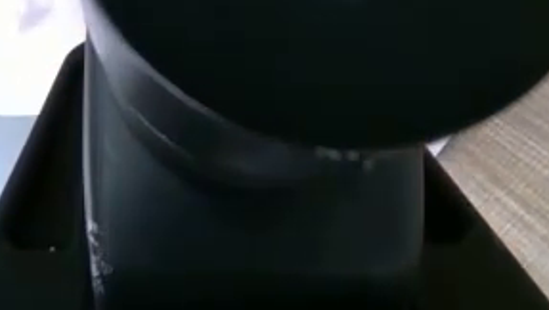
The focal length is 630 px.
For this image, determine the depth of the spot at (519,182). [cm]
27.5 cm
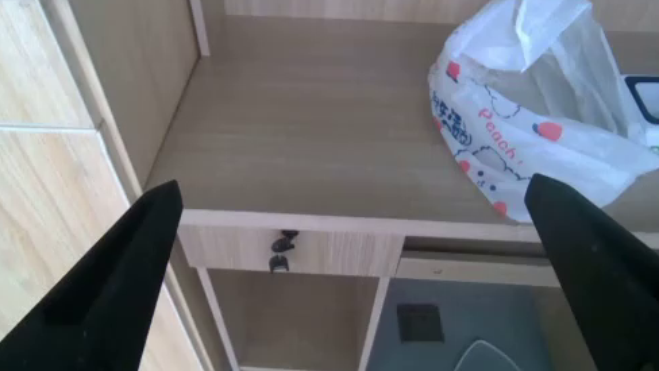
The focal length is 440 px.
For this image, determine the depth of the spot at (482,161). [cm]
51.6 cm
